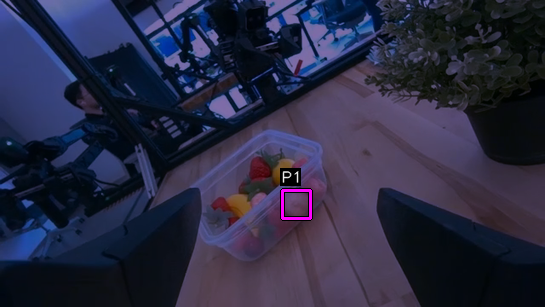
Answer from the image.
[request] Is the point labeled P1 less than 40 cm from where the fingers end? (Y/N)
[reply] Y
